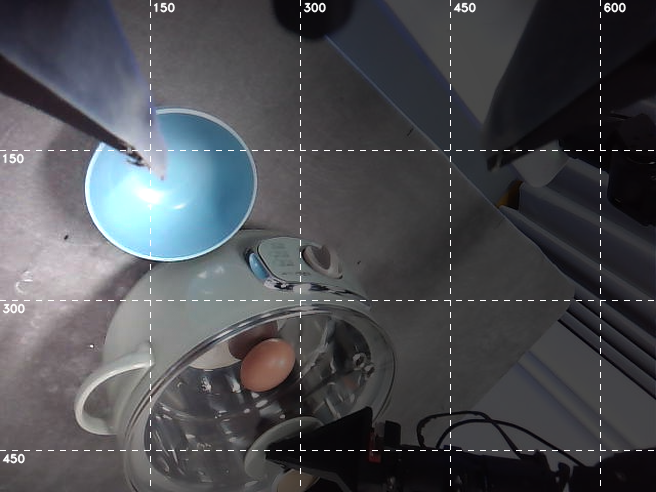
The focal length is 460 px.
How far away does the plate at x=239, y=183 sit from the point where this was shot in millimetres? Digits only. 378
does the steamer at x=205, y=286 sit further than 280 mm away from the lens yes
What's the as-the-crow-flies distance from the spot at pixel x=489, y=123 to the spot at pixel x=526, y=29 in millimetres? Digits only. 23
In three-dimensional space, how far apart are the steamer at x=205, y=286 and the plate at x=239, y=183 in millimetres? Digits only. 88
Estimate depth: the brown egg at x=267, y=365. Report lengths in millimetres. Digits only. 436
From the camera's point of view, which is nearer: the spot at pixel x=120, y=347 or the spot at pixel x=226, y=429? spot at pixel x=120, y=347
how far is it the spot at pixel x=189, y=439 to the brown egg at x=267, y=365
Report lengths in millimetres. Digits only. 97
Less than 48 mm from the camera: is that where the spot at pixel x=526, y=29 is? no
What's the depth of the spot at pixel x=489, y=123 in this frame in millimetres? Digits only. 123
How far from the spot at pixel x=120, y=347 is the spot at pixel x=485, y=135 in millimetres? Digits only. 326
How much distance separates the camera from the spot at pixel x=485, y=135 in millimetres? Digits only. 126
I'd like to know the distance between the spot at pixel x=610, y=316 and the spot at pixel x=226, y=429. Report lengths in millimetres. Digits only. 1343
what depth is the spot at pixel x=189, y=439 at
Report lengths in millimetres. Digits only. 430
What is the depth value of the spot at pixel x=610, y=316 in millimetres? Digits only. 1393
